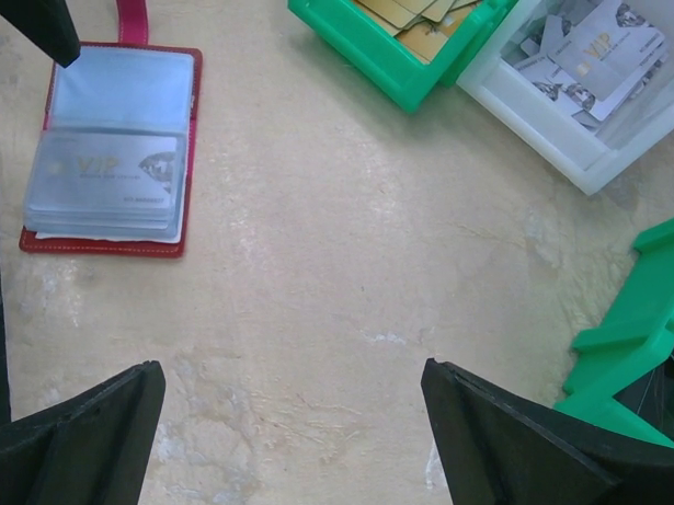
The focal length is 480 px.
> How far do the arm's fingertips sit from the pale grey credit card at pixel <102, 174>? Give it in centimetres.
22.0 centimetres.
> Tell me the gap between the fingertips and the card holder at pixel <89, 106>. Give it in centimetres.
26.5 centimetres.
